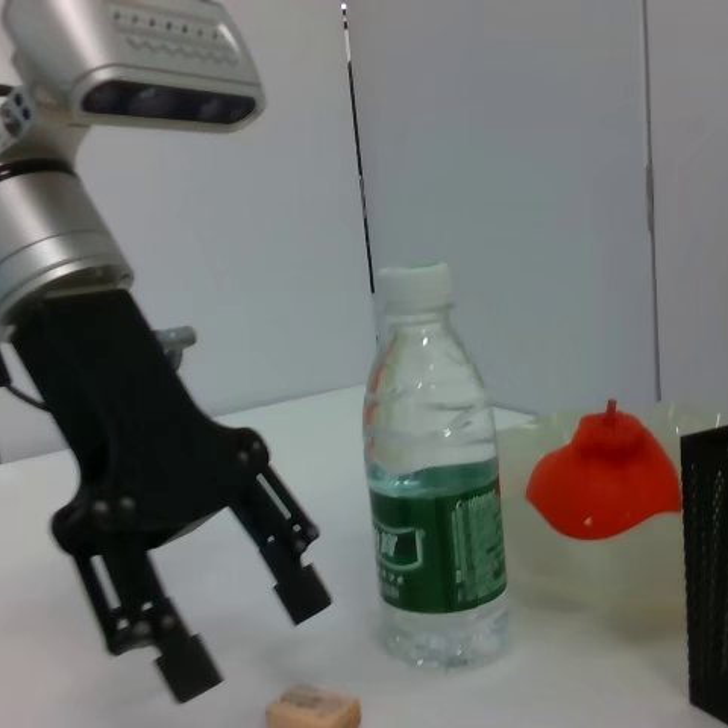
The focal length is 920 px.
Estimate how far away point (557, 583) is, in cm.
47.0
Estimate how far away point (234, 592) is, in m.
0.522
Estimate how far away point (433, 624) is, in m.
0.404
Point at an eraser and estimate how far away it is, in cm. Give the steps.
Pixel: (301, 701)
Edges: (269, 706), (360, 706)
Apparent size = 360 - 269 = 91 px
True size: about 3.7 cm
Distance = focal length * true size / apparent size = 920 * 3.7 / 91 = 37.4 cm
